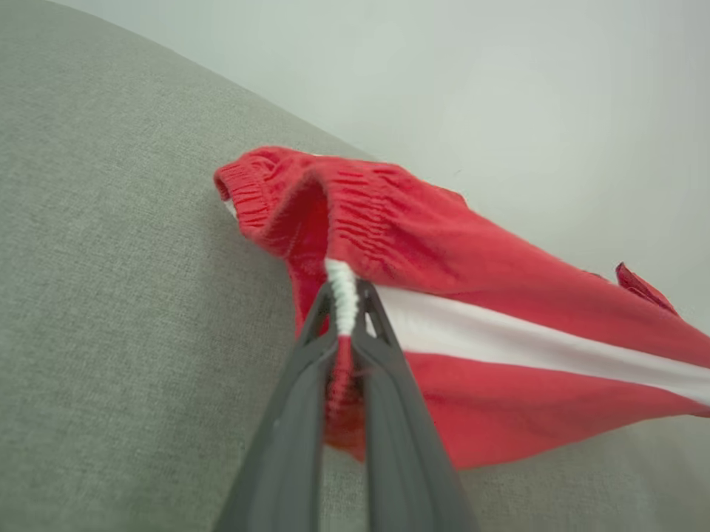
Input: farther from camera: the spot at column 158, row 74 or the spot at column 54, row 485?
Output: the spot at column 158, row 74
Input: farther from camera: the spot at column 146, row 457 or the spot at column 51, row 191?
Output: the spot at column 51, row 191
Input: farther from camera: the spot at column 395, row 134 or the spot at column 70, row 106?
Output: the spot at column 395, row 134
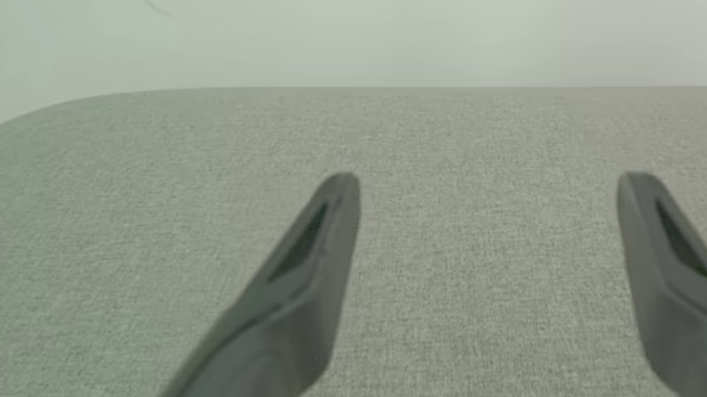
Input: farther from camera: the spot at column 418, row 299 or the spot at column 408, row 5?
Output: the spot at column 408, row 5
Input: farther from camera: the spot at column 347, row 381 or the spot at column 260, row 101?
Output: the spot at column 260, row 101
